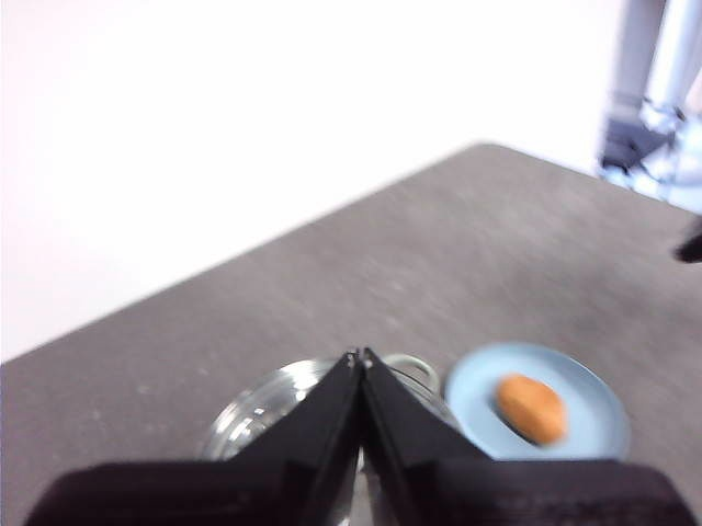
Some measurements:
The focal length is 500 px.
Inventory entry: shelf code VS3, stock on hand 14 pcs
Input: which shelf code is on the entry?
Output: Shelf code VS3
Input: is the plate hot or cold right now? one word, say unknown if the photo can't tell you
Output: Unknown
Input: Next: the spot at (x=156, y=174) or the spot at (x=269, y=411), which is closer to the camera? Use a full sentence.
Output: For the spot at (x=156, y=174) versus the spot at (x=269, y=411), closer to the camera is the spot at (x=269, y=411).
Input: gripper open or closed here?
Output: The gripper looks closed, with its finger tips together.
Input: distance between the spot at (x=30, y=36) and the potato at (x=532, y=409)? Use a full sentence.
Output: The vector from the spot at (x=30, y=36) to the potato at (x=532, y=409) has a length of 74.8 centimeters.
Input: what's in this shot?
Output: A dark gripper over a grey-brown tabletop with a shiny round metal item and a blue plate holding an orange lump, with a bright white wall behind.
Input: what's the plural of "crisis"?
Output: Crises
